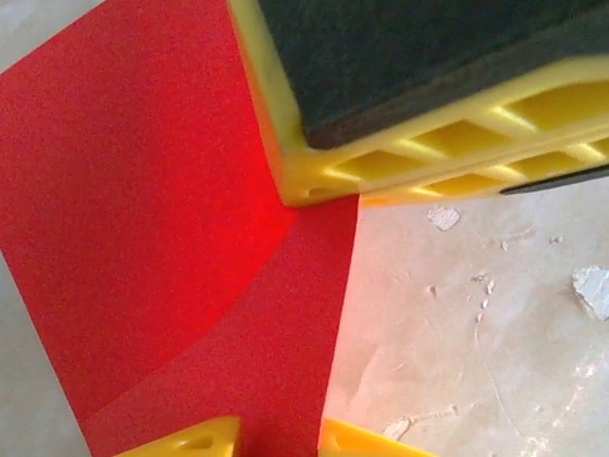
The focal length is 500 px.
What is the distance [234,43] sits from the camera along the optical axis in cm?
14.2

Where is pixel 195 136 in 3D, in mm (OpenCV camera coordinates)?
(-29, -25, 133)

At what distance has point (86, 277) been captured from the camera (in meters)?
0.124

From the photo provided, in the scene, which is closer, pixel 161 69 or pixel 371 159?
pixel 371 159

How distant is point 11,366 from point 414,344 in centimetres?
10.3

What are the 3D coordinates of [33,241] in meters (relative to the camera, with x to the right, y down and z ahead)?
(-0.072, 0.003, 0.127)

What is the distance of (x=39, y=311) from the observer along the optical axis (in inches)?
4.84

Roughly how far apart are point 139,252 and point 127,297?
0.039ft

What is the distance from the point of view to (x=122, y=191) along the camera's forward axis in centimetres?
12.9

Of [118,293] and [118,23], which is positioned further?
[118,23]

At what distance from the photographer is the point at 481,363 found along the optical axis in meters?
0.122

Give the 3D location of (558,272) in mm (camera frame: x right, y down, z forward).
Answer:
(64, 11, 129)

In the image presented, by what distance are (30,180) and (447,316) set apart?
0.116m

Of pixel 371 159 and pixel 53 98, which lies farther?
pixel 53 98

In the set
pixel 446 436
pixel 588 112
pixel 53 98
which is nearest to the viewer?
pixel 588 112

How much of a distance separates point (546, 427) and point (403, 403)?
1.35 inches

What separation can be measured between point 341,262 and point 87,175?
0.072m

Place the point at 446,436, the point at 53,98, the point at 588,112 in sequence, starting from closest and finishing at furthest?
the point at 588,112, the point at 446,436, the point at 53,98

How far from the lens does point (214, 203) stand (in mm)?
128

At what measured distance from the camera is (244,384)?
11.1 cm

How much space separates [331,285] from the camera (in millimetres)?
114

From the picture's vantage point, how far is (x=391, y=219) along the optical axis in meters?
0.133

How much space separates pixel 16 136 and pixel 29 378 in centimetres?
6.7
